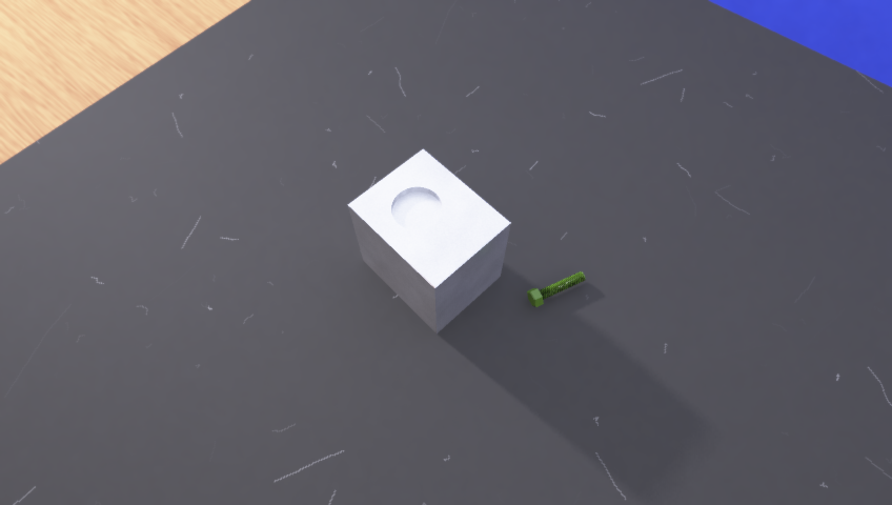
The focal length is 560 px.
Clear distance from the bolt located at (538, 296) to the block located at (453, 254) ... 1.8 centimeters
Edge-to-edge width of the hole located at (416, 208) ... 2.5 centimeters
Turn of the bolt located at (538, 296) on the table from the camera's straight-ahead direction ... 64°
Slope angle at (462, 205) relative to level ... 0°
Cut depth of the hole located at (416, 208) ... 0.4 centimeters
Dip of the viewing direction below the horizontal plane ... 62°
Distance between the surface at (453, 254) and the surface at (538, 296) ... 6.9 centimeters
